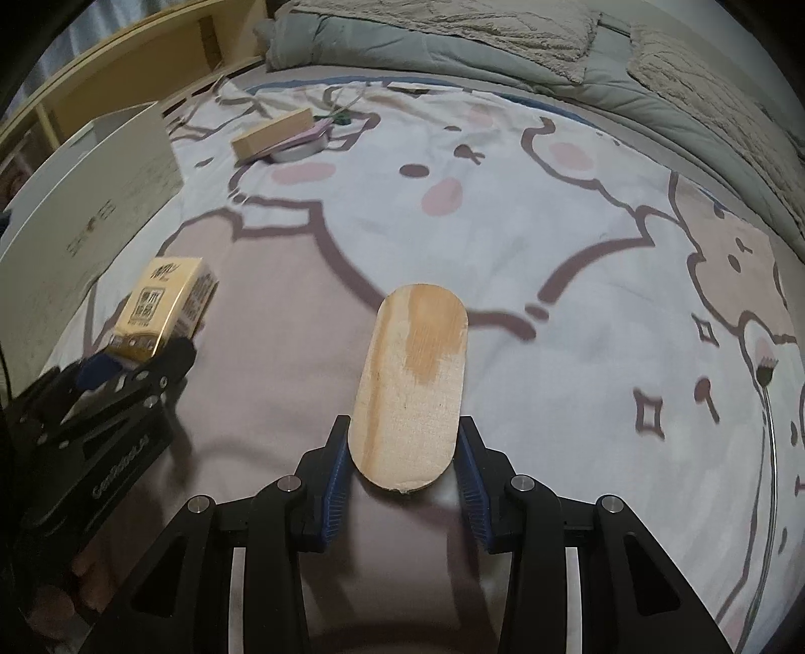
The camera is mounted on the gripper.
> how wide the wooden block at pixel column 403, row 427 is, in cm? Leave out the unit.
3.8
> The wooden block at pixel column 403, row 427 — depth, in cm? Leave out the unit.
10.5
